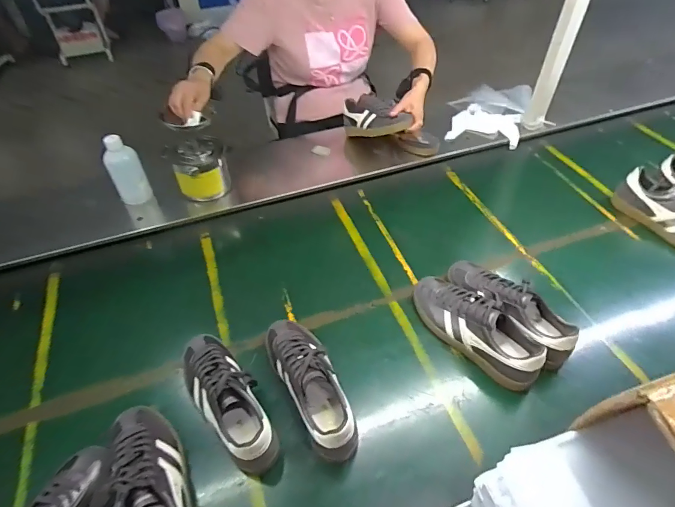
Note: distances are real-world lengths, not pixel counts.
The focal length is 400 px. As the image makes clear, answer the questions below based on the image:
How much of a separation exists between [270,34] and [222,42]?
136mm

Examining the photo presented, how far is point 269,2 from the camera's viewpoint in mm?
1084

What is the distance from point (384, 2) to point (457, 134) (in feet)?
1.42

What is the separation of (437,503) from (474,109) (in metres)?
1.14

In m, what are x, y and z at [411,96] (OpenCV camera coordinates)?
(0.194, -0.411, 1.059)

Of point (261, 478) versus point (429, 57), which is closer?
point (261, 478)

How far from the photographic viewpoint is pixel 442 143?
4.045 feet

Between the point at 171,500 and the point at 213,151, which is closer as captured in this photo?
the point at 171,500

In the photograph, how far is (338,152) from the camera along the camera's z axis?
1.37 m

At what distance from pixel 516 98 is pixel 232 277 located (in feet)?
3.49

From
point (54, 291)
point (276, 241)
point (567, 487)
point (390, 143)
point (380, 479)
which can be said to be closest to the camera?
point (567, 487)

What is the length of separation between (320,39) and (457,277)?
30.31 inches

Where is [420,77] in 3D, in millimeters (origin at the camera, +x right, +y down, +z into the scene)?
(227, -481, 1105)

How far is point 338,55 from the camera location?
1183 millimetres

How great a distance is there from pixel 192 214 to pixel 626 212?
3.591 ft

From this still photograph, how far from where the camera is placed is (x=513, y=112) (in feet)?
4.24

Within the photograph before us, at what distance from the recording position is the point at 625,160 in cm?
122.0

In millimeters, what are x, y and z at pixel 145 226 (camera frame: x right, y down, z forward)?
(-482, -67, 1003)

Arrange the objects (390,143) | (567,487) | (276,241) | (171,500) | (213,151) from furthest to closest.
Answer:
(390,143)
(276,241)
(213,151)
(171,500)
(567,487)

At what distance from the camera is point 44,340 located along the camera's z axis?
79.1 centimetres

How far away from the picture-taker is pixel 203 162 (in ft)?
3.17

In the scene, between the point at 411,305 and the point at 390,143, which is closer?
the point at 411,305

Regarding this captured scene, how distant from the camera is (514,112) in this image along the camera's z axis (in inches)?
50.87
